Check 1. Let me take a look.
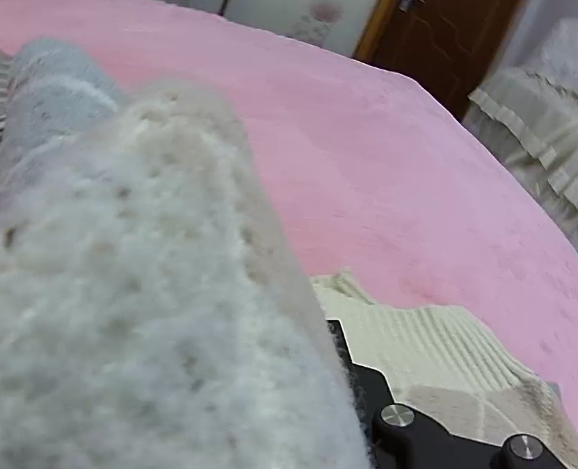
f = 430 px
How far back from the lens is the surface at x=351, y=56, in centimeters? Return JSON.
{"value_cm": 209.4}
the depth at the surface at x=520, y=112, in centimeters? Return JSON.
{"value_cm": 158.0}
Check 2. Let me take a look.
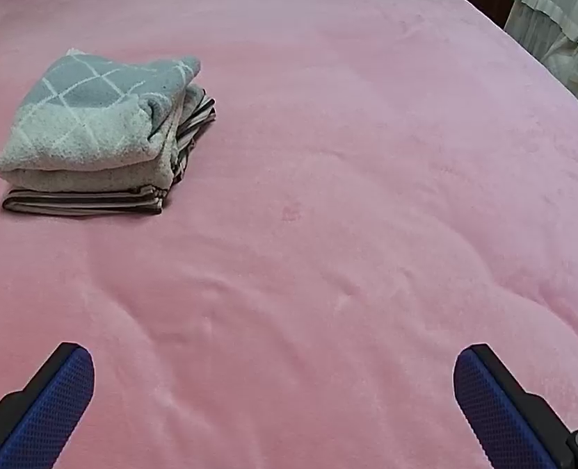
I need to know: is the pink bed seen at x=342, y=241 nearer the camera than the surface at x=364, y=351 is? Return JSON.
{"value": false}
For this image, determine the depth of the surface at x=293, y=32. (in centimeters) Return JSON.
{"value_cm": 94.7}
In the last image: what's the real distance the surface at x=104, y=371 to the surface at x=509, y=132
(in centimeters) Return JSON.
{"value_cm": 70.9}
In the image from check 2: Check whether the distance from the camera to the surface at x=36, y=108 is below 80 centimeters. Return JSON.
{"value": true}
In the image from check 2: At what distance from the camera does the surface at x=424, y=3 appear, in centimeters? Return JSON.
{"value_cm": 124.6}
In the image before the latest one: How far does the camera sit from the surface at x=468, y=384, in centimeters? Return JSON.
{"value_cm": 29.7}
